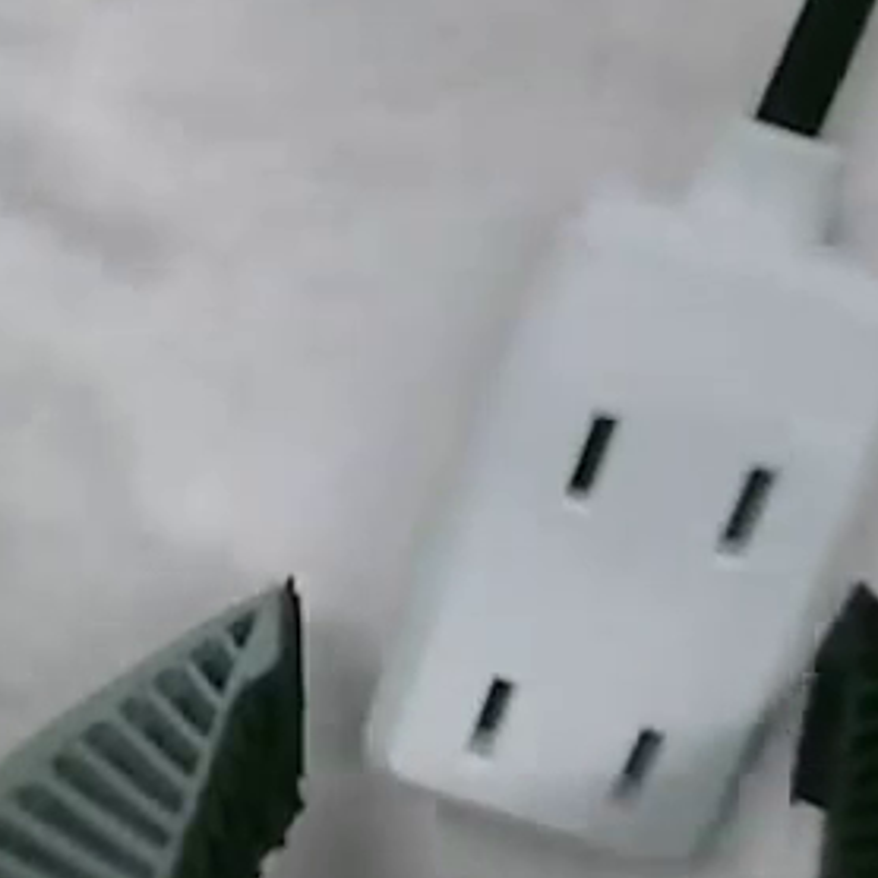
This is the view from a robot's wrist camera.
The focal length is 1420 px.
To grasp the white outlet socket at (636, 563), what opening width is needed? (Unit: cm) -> About 3 cm
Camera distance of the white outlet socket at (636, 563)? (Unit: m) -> About 0.12 m
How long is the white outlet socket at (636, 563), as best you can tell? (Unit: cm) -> About 7 cm
